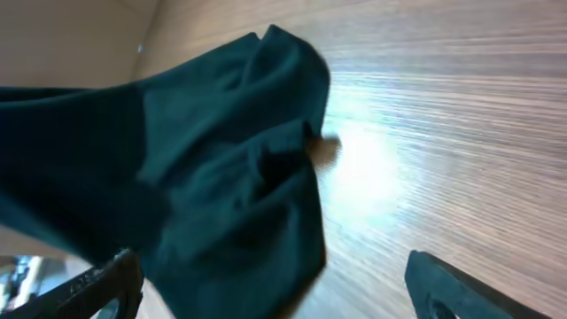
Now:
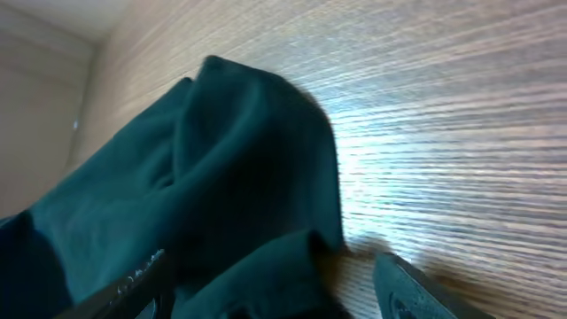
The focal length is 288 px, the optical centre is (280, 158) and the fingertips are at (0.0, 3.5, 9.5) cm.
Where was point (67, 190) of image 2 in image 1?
[163, 82]
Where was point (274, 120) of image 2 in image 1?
[300, 68]
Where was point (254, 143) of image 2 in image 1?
[287, 79]
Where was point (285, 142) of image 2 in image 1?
[303, 81]
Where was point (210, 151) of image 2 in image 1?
[262, 79]
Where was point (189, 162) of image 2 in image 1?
[250, 83]
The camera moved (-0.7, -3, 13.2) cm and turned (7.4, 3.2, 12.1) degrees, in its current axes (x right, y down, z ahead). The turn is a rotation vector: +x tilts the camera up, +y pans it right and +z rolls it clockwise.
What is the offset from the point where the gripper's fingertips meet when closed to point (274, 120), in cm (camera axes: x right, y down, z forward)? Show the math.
In image 1: (300, 68)
Lens distortion: small
Without the rotation = (300, 68) rotated by (-7.4, -3.2, -12.1) degrees = (269, 107)
Disparity in y = 107 - 120 = -13 px
Pixels from centre = 107 - 158 = -51 px
Depth = (focal length · move down - pixels from centre · move ahead) / disparity = (288 · (-3) - (-51) · 13.2) / (-13) = (-864 - (-673.2)) / (-13) = -190.8 / (-13) = 14.7 cm
Right of the camera = (x - centre x) · depth / focal length = (274 - 280) · 14.7 / 288 = -0.3 cm
Down from the camera = (y - centre y) · depth / focal length = (120 - 158) · 14.7 / 288 = -1.9 cm
From the fingertips = (right, down, depth) - fingertips = (-0.3, -1.9, 14.7) - (0.0, 3.5, 9.5) = (-0.3, -5.4, 5.2) cm
Would the fingertips close on that exact spot? no
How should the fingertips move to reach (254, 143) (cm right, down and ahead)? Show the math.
In image 1: (287, 79)
Lens distortion: small
Without the rotation = (287, 79) rotated by (-7.4, -3.2, -12.1) degrees = (259, 119)
Disparity in y = 119 - 143 = -24 px
Pixels from centre = 119 - 158 = -39 px
Depth = (focal length · move down - pixels from centre · move ahead) / disparity = (288 · (-3) - (-39) · 13.2) / (-24) = (-864 - (-514.8)) / (-24) = -349.2 / (-24) = 14.5 cm
Right of the camera = (x - centre x) · depth / focal length = (254 - 280) · 14.5 / 288 = -1.3 cm
Down from the camera = (y - centre y) · depth / focal length = (143 - 158) · 14.5 / 288 = -0.8 cm
From the fingertips = (right, down, depth) - fingertips = (-1.3, -0.8, 14.5) - (0.0, 3.5, 9.5) = (-1.3, -4.3, 5.0) cm
Would the fingertips close on that exact spot? no
